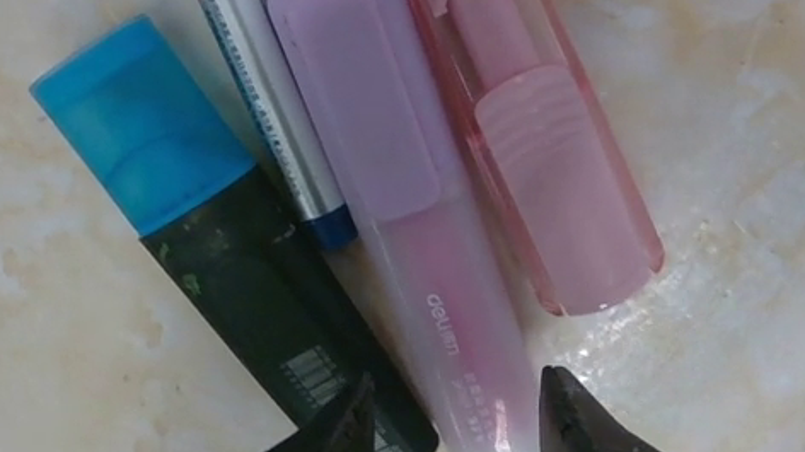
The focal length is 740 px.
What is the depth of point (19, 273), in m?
0.156
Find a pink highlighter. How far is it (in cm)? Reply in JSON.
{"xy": [341, 17], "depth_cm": 12.7}
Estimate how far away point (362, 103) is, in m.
0.131
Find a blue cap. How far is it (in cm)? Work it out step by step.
Position in the image: (121, 98)
Endpoints: (83, 47), (200, 203)
Size in pixels = √((200 − 83)² + (203 − 47)²) = 195 px
Physical size ≈ 3.3 cm
Distance from the camera = focal length × physical size ÷ size in pixels = 740 × 3.3 ÷ 195 = 12.5 cm
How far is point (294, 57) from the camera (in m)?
0.130
